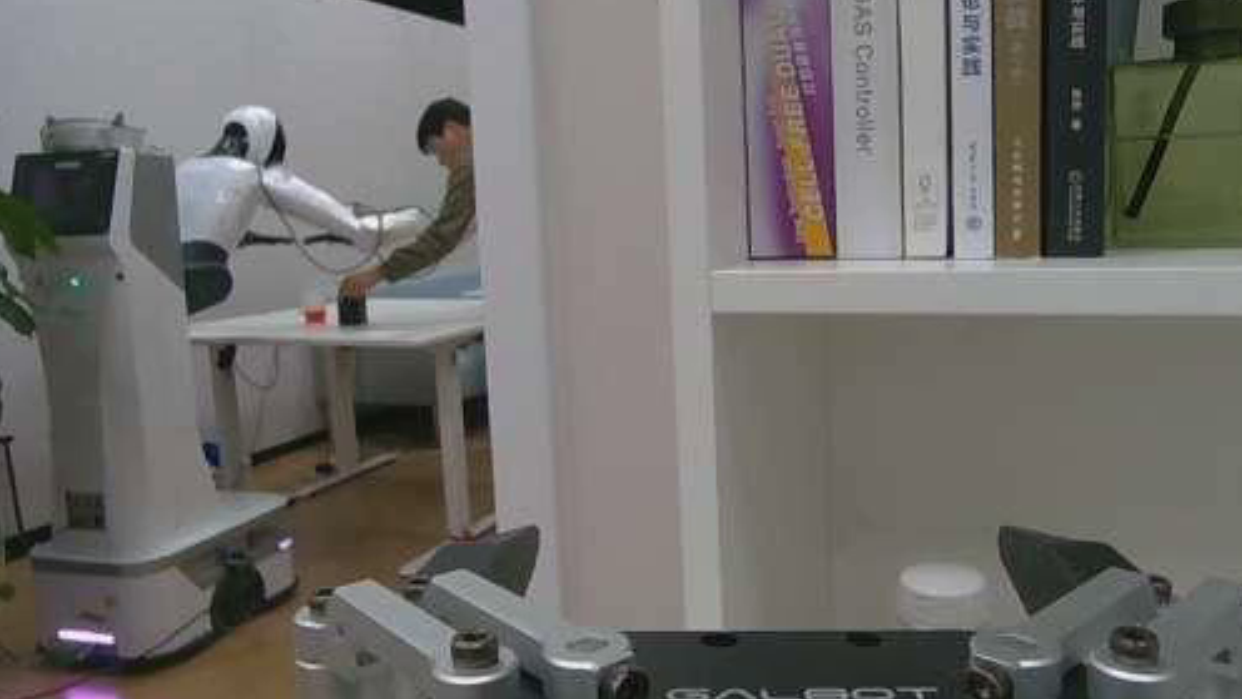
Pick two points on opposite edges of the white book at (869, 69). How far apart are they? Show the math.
Real size ≈ 3.0 cm
Endpoints: (832, 71), (897, 69)
Size in pixels = √((897 - 832)² + (71 - 69)²) = 65 px
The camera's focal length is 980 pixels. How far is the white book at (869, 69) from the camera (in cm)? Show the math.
Depth = focal length · real size / size in pixels = 980 · 3.0 / 65 = 45.2 cm
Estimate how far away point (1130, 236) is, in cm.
47.9
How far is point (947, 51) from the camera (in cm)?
43.3
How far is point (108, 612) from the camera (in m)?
2.37
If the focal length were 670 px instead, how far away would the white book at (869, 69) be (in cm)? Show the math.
Depth = focal length · real size / size in pixels = 670 · 3.0 / 65 = 30.9 cm
